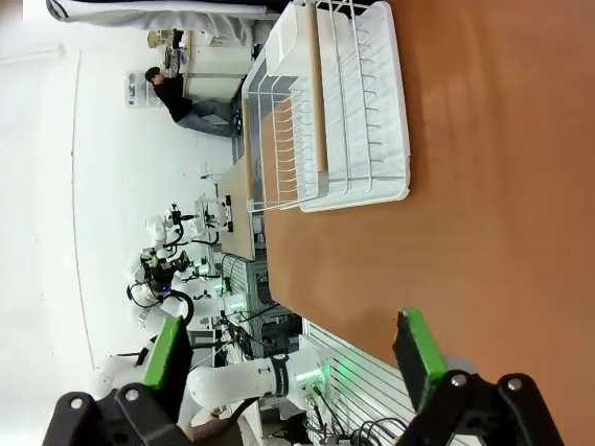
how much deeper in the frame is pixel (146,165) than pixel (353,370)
440 cm.
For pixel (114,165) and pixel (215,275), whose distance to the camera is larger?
Pixel (114,165).
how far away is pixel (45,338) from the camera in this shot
450 cm.
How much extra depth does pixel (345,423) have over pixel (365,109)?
38 cm.
